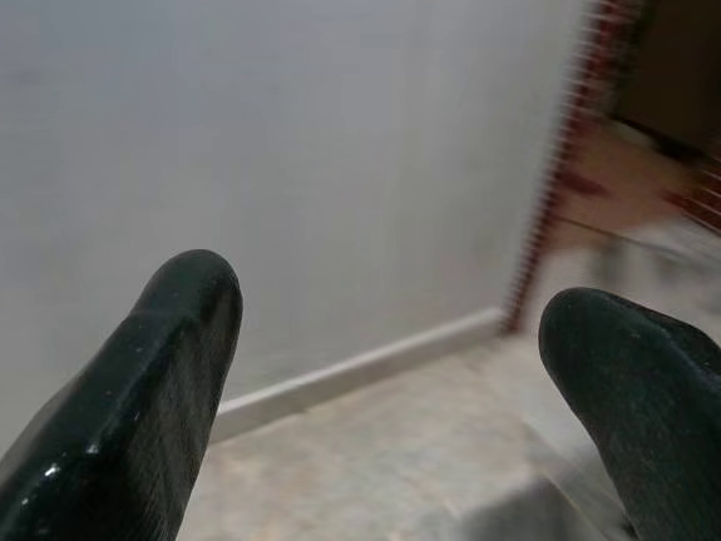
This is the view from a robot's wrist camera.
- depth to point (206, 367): 8.2 centimeters
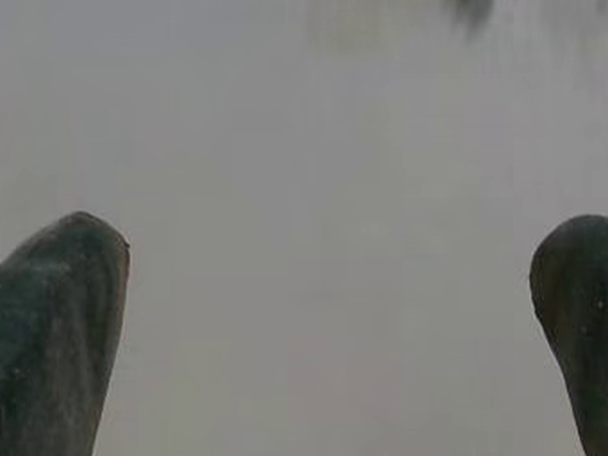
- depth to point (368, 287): 35.0 centimeters
